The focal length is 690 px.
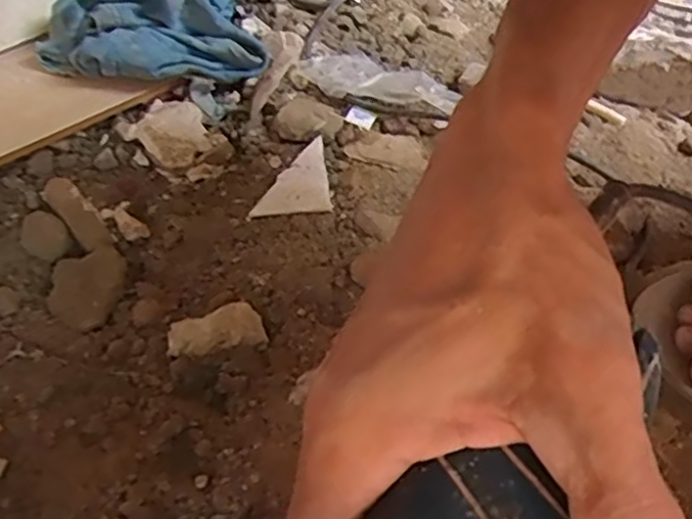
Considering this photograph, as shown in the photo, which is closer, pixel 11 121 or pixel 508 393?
pixel 508 393

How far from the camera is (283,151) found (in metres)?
0.531

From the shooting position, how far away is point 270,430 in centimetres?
37.0

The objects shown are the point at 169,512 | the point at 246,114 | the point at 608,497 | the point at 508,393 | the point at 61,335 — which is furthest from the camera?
the point at 246,114

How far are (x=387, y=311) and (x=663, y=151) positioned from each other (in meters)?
0.510

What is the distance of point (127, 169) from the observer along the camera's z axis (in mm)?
511

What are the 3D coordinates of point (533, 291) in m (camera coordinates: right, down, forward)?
(0.047, 0.008, 0.174)

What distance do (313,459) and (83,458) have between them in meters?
0.226

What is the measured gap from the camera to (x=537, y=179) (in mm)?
190

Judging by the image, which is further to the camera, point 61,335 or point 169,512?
point 61,335

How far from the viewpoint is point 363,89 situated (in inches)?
23.26

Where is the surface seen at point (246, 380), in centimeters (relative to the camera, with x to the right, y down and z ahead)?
(-5.5, 6.7, 38.4)

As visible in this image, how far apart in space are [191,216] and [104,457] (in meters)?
0.184

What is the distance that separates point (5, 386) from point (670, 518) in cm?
33.8

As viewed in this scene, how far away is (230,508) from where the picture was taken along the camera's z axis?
0.336 meters

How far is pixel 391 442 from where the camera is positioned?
17.1cm

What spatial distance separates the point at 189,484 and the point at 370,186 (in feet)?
0.855

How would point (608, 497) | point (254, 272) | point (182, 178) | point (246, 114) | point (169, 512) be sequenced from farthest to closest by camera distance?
point (246, 114), point (182, 178), point (254, 272), point (169, 512), point (608, 497)

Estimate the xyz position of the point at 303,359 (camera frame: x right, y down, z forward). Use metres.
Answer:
(-0.025, 0.059, 0.410)

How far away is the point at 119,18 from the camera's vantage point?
532 millimetres

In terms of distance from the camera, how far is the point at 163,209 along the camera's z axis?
489 mm

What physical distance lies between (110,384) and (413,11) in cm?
54.0

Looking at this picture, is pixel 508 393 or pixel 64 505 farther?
pixel 64 505
